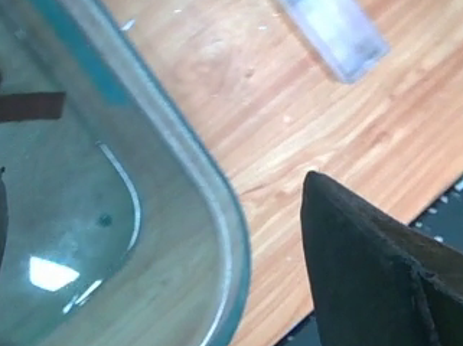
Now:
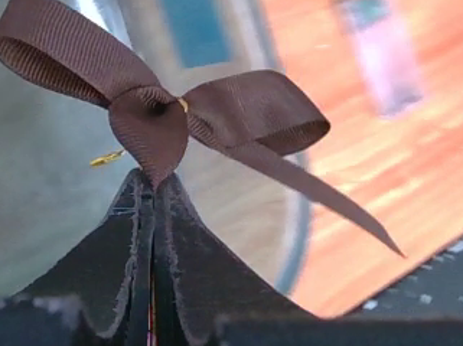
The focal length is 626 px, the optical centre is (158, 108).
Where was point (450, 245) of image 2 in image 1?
[456, 183]
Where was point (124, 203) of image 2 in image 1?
on the gripper
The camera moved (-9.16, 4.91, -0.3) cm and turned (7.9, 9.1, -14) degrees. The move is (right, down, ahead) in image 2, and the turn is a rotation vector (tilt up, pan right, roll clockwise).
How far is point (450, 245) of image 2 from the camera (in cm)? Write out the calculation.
In image 1: (456, 183)
Lens distortion: small
Corrected for the turn = (456, 183) rotated by (-7.9, -9.1, 14) degrees = (314, 322)
Disparity in x = 314 − 450 = -136 px
Pixels from centre = 314 − 158 = 156 px
Depth = (focal length × move right − pixels from centre × move ahead) ÷ disparity = (626 × (-9.16) − 156 × (-0.3)) ÷ (-136) = (-5734.16 − (-46.8)) ÷ (-136) = -5687.36 ÷ (-136) = 41.8 cm
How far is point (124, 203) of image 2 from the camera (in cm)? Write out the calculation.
In image 1: it moves with the camera, so can't triangulate
Depth ≈ 11.7 cm
